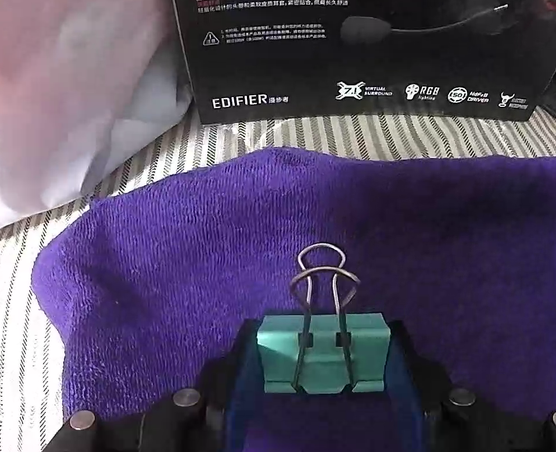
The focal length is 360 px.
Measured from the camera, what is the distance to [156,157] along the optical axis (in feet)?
0.597

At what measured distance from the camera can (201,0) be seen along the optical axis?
0.417 ft

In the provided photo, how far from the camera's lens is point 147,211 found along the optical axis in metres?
0.121

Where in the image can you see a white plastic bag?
(38, 39)

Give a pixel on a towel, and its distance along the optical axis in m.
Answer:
(445, 230), 0.133 m

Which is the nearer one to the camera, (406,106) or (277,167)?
(277,167)

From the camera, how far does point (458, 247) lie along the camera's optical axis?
13.5cm

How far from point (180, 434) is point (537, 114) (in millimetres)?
272

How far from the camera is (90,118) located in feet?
0.444

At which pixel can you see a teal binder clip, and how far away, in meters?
[323,355], 0.104 meters

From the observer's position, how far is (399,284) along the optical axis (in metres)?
0.131

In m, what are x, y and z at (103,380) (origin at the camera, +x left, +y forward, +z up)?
(0.057, 0.097, -0.048)

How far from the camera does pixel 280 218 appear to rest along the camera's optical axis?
0.414ft

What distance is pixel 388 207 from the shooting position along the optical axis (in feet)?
0.417

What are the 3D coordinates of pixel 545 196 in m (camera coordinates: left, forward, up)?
(-0.119, 0.127, 0.014)

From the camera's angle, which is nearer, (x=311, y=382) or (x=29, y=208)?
(x=311, y=382)

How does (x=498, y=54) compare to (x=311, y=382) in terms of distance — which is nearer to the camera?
(x=311, y=382)

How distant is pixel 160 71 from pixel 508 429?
7.52 inches

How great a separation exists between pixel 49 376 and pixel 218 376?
0.336 ft
